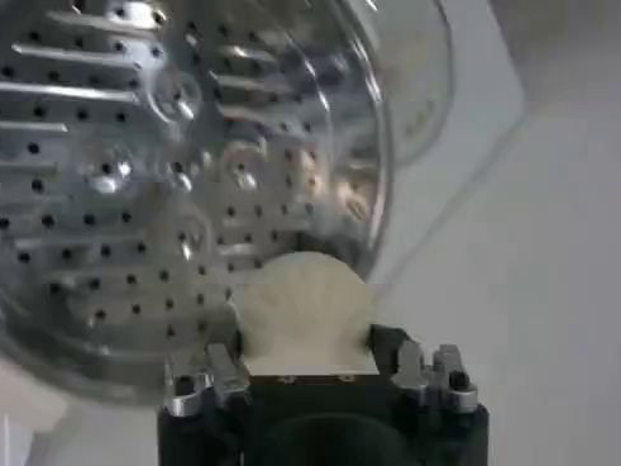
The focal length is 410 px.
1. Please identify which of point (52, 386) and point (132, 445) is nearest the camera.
point (52, 386)
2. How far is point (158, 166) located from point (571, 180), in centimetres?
~54.0 centimeters
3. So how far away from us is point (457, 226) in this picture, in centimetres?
~63.4 centimeters
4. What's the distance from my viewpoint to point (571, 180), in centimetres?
~57.3 centimeters
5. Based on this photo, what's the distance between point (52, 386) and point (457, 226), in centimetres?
~56.0 centimeters
